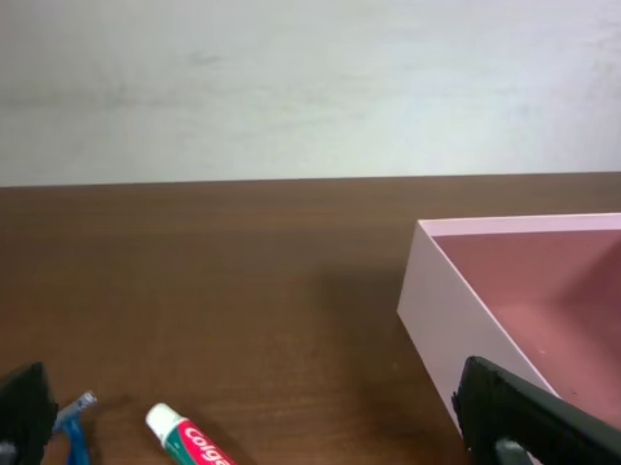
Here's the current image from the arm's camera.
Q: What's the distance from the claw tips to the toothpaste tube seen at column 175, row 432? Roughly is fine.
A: About 0.18 meters.
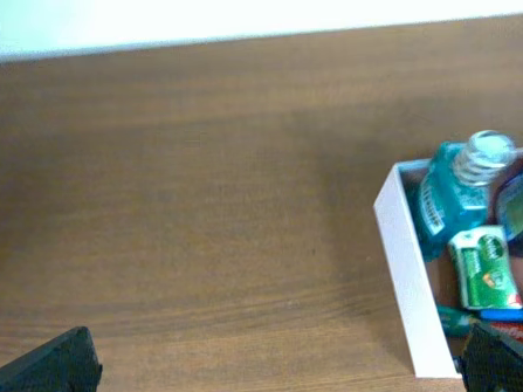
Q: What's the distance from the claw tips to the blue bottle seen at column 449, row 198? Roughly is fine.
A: About 0.26 meters.
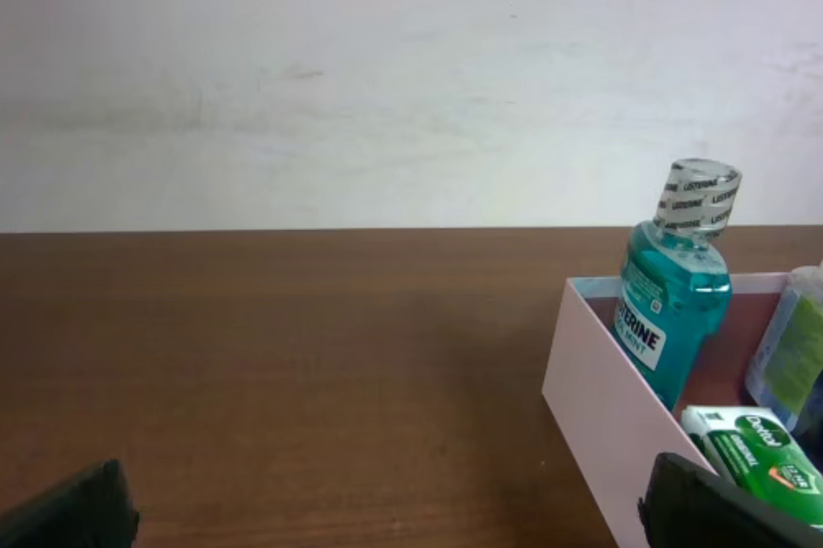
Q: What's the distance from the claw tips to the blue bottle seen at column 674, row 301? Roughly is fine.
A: About 0.22 meters.
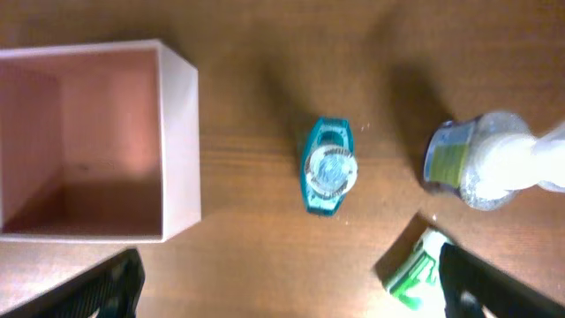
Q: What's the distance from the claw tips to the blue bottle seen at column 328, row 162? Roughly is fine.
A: About 0.08 meters.
